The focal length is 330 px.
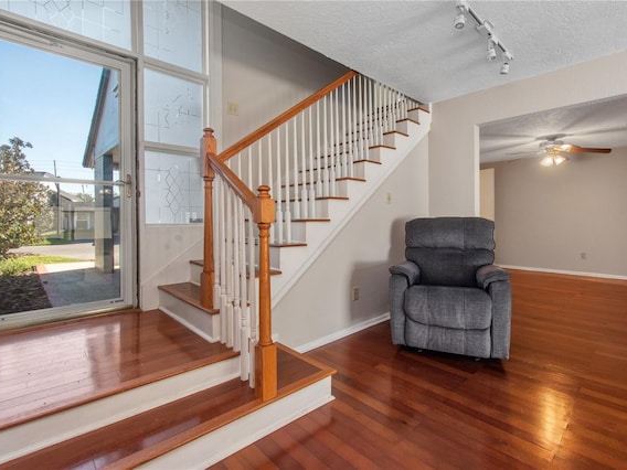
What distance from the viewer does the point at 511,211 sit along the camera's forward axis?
6.45m

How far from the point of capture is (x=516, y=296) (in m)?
4.21

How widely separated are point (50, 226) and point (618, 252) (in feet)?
24.5

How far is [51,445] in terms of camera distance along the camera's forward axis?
1345 mm

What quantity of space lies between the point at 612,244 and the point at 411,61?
5.21 m

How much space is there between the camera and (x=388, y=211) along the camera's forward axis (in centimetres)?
328

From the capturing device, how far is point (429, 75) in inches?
114

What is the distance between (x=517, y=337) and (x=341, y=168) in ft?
7.03

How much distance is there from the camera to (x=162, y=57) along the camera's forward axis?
9.37 ft

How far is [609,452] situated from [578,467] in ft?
0.68

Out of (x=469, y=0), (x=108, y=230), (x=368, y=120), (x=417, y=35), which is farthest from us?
(x=368, y=120)

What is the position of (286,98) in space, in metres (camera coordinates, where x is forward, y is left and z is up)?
(3.71, 0.30, 1.53)

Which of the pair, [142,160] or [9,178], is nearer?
[9,178]

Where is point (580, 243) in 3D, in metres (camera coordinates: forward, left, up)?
(5.59, -4.68, -0.15)

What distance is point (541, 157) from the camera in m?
5.89

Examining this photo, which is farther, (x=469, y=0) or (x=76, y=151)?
(x=76, y=151)

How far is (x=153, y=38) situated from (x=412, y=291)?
2.96 metres

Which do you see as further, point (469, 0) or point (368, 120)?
point (368, 120)

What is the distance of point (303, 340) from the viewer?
2.62 metres

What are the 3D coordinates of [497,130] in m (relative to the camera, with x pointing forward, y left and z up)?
(4.26, -2.43, 1.38)

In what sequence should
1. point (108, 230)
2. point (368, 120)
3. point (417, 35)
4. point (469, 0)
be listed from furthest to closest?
point (368, 120) → point (108, 230) → point (417, 35) → point (469, 0)

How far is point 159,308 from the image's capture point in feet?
9.13

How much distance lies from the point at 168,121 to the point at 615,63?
364 centimetres
